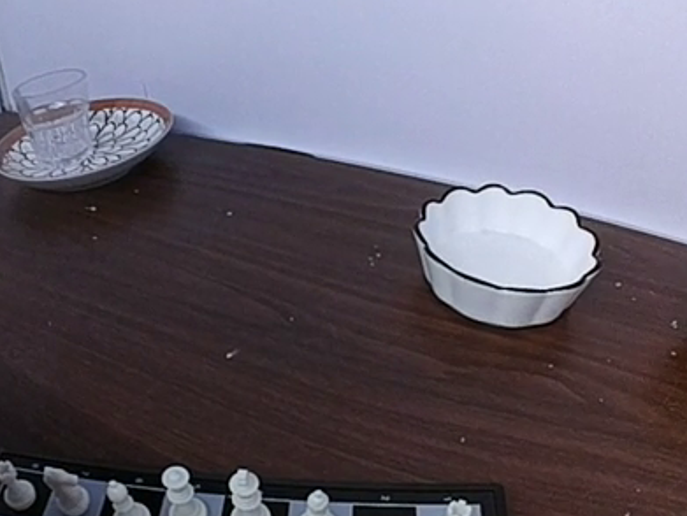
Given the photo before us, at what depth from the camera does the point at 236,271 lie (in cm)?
45.9

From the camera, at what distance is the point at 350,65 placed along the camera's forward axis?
1.914 ft

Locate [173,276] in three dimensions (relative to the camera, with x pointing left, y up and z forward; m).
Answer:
(0.133, -0.014, 0.452)

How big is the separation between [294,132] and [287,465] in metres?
0.422

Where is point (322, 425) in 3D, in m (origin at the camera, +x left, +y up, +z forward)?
(0.012, -0.098, 0.339)

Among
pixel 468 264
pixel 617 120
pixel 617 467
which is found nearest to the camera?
pixel 617 467

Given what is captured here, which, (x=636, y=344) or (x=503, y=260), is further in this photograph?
(x=503, y=260)

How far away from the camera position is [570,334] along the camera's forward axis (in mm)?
405

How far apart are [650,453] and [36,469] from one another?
0.359 meters

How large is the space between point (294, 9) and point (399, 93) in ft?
0.456

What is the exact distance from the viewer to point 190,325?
16.06 inches

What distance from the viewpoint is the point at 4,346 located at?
1.253 ft

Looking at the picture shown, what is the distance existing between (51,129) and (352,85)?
31.6cm

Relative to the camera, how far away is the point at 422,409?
0.350 m

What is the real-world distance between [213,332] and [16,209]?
0.297m

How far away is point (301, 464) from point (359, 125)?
1.297ft

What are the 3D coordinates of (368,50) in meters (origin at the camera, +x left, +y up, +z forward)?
(-0.025, 0.207, 0.569)

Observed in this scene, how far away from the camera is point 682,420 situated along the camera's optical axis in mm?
338

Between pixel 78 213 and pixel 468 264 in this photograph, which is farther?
pixel 78 213

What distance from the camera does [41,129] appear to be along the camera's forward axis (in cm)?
56.2

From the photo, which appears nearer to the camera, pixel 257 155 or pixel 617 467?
pixel 617 467

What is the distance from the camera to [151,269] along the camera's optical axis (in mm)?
460

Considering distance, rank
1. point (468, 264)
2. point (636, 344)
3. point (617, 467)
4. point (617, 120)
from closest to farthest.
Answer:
point (617, 467) → point (636, 344) → point (468, 264) → point (617, 120)
